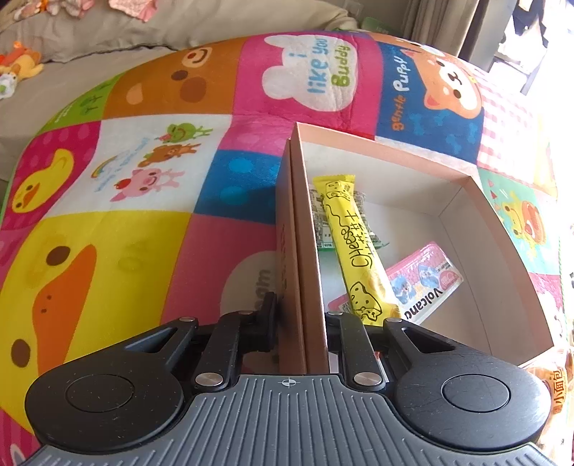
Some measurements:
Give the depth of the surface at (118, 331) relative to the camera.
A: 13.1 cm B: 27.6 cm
A

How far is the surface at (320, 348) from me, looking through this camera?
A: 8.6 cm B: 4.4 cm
A

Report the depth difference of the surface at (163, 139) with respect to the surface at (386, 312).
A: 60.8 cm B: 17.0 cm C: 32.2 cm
B

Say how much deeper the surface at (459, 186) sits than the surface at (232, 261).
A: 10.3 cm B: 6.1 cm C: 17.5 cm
B

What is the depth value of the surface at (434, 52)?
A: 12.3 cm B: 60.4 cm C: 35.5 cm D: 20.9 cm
C

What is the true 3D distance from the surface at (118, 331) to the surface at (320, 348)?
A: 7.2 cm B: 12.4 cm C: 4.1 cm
B

